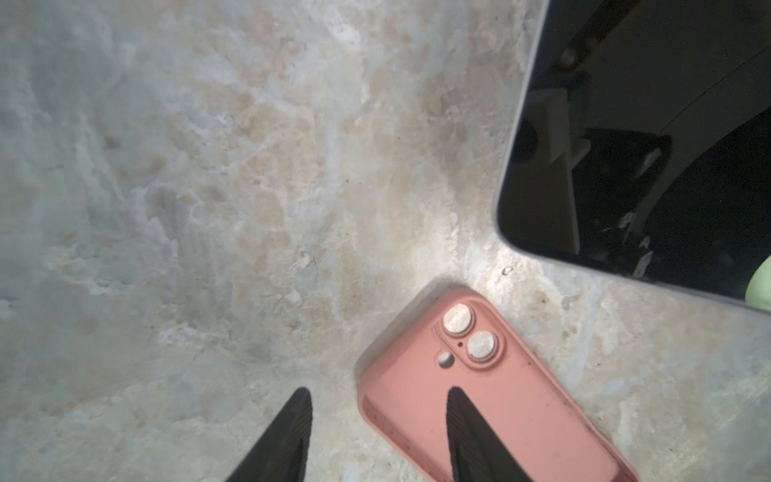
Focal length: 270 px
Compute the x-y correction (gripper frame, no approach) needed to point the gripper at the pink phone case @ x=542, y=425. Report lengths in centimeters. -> Shift 9 centimetres to the right and 5 centimetres down.
